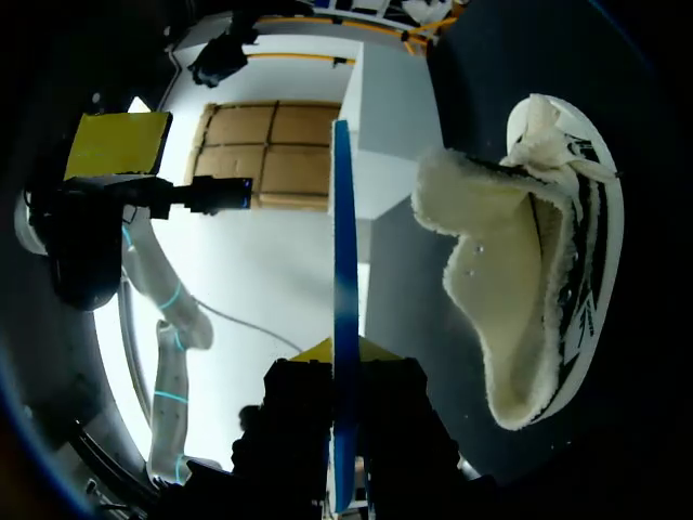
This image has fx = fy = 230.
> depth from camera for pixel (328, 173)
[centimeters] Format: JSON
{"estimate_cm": 137.2}
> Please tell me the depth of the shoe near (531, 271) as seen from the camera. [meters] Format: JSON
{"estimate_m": 0.126}
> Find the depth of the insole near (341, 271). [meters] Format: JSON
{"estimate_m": 0.083}
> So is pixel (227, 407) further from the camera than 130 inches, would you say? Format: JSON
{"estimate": false}
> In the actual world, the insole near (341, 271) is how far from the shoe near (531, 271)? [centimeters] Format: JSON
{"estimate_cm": 14.0}
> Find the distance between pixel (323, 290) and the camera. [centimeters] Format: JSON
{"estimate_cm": 148.5}
